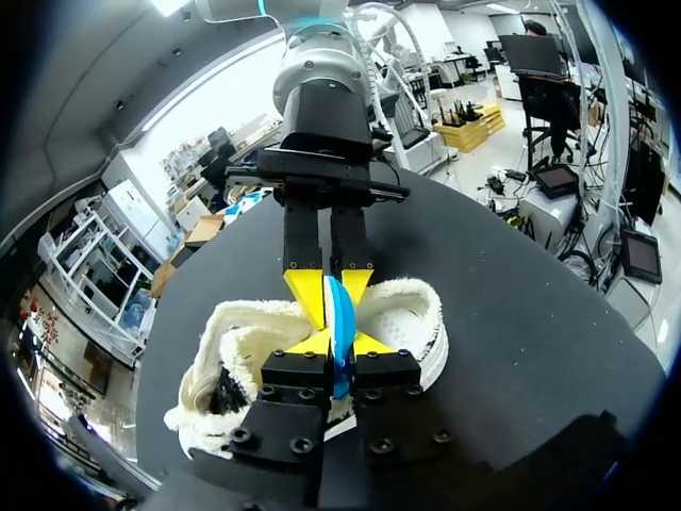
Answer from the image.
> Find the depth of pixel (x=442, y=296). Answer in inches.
6.7
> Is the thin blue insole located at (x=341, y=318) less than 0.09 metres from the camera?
no
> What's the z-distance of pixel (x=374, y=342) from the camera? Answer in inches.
4.0
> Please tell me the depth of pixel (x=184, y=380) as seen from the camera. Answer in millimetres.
107
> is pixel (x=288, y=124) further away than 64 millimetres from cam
yes
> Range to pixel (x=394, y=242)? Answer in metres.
0.240
